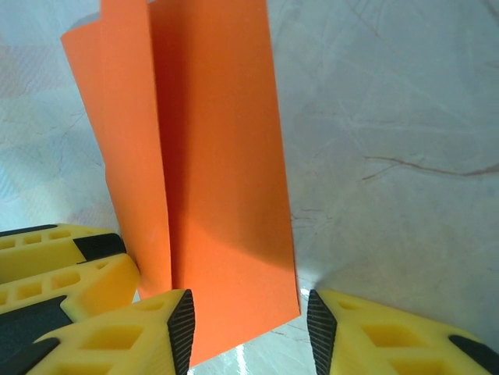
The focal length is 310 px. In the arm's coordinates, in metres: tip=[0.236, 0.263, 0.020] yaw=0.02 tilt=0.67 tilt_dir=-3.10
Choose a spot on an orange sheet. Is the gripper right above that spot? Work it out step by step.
Orange sheet: at (174, 74)
Going straight down, the gripper lands at: (271, 283)
Gap right in the image ≈ -0.034 m
Gap up in the image ≈ 0.063 m
Image right, in the arm's axes = (cos(yaw), sin(yaw)) = (cos(0.02), sin(0.02)) = (1.000, 0.020)
Image up, in the arm's axes = (-sin(yaw), cos(yaw)) = (-0.020, 1.000)
Move = gap right * image right + gap up * image up = -0.034 * (1.000, 0.020) + 0.063 * (-0.020, 1.000) = (-0.035, 0.062) m
Target = tip + move = (0.236, 0.263) + (-0.035, 0.062) = (0.201, 0.325) m
Distance to move = sqrt((-0.035)^2 + 0.062^2) = 0.071 m
Lined up (within 0.02 m)? 0.071 >= 0.02, so no
